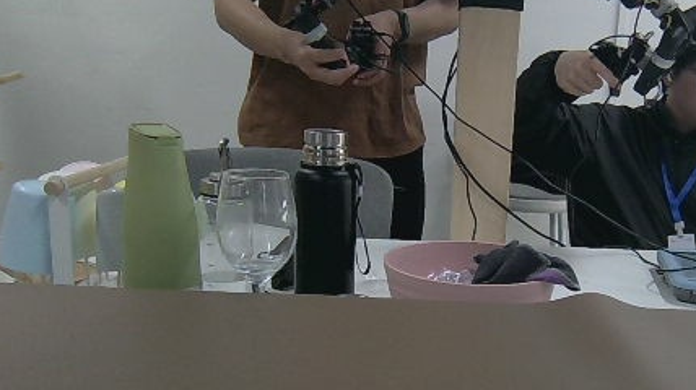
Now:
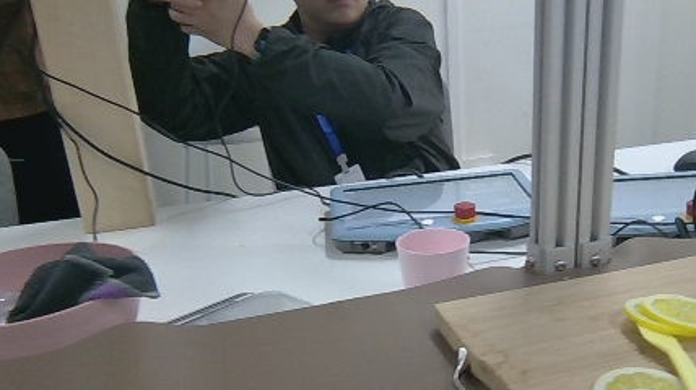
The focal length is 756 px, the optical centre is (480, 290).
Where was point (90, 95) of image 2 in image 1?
[484, 137]
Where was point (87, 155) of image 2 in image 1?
[470, 187]
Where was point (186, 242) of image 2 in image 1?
hidden
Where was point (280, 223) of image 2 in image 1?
[613, 270]
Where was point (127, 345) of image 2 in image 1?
[593, 309]
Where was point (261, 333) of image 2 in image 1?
out of view
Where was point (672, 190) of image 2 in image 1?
out of view
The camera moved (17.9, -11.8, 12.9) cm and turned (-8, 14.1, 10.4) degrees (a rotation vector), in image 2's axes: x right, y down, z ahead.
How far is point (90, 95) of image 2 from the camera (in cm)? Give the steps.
Match in image 1: (484, 137)
Lens distortion: small
Corrected for the turn = (484, 137) rotated by (8, -14.1, -10.4) degrees = (251, 35)
Disparity in x = 251 - 90 = 161 px
Pixels from centre = 251 - 480 = -229 px
Depth = (focal length * move right - pixels from centre * move ahead) / disparity = (756 * 17.9 - (-229) * 12.9) / 161 = (13532.4 - (-2954.1)) / 161 = 16486.5 / 161 = 102.4 cm
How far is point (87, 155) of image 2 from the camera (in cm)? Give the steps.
Match in image 1: (470, 187)
Lens distortion: small
Corrected for the turn = (470, 187) rotated by (8, -14.1, -10.4) degrees = (247, 92)
Disparity in x = 247 - 87 = 160 px
Pixels from centre = 247 - 480 = -233 px
Depth = (focal length * move right - pixels from centre * move ahead) / disparity = (756 * 17.9 - (-233) * 12.9) / 160 = (13532.4 - (-3005.7)) / 160 = 16538.1 / 160 = 103.4 cm
